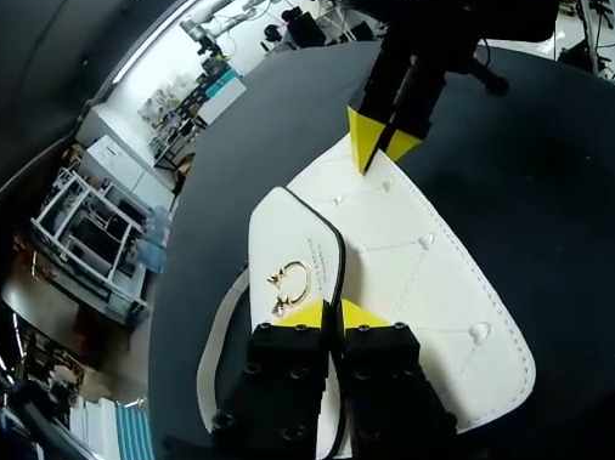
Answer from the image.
which nearer the gold clasp @ (291, 282) or the point at (382, 238): the point at (382, 238)
the point at (343, 166)-the point at (137, 217) closer to camera: the point at (343, 166)
nearest pick (the point at (170, 312), the point at (455, 253)): the point at (455, 253)
the point at (278, 157) z-depth: 39.8 cm
